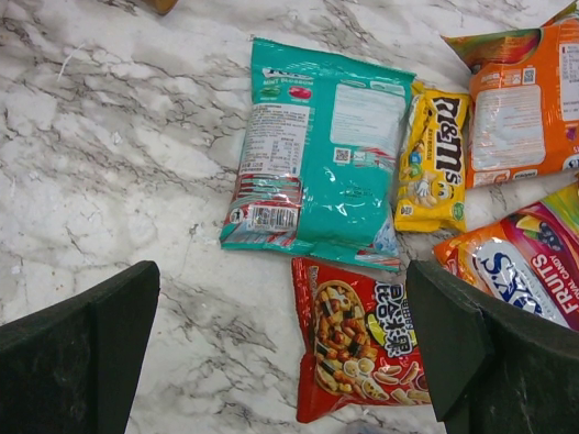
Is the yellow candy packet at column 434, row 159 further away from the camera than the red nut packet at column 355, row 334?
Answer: yes
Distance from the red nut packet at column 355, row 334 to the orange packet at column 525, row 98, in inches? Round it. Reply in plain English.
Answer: distance from the orange packet at column 525, row 98 to the red nut packet at column 355, row 334 is roughly 9 in
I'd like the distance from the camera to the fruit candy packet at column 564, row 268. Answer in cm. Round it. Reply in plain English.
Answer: Looking through the camera, the fruit candy packet at column 564, row 268 is about 31 cm away.
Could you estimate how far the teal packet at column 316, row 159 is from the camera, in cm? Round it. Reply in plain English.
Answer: The range from the camera to the teal packet at column 316, row 159 is 32 cm.
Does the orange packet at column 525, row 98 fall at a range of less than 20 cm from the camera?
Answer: no
